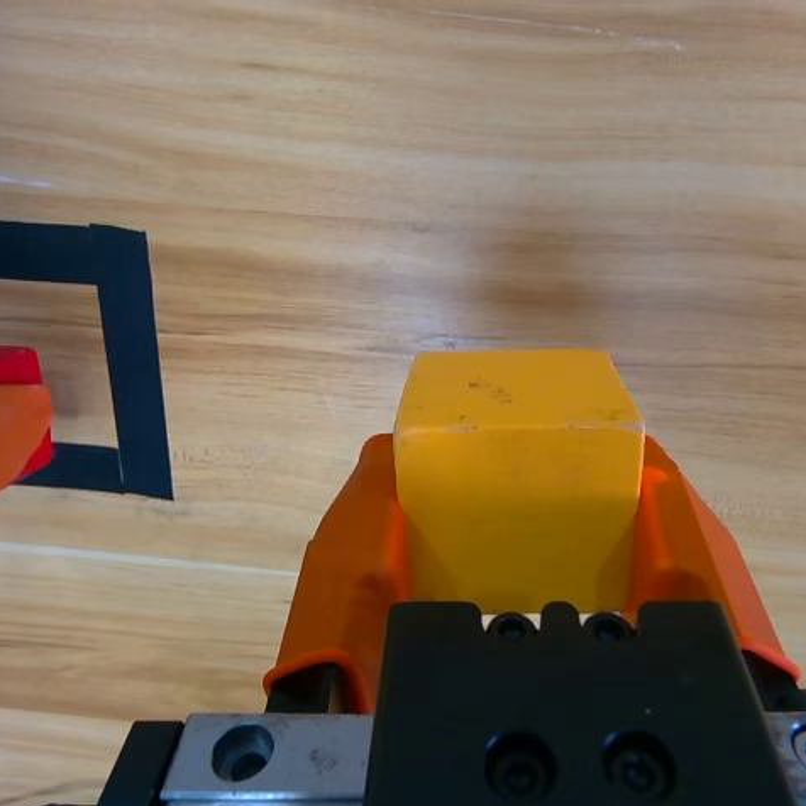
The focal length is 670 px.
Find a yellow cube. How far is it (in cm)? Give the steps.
Position in the image: (515, 441)
Endpoints: (397, 481), (639, 481)
Apparent size = 639 - 397 = 242 px
True size: about 4.3 cm
Depth = focal length * true size / apparent size = 670 * 4.3 / 242 = 11.9 cm
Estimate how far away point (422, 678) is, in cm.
7.4
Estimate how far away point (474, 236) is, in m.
0.215
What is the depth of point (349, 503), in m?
0.119
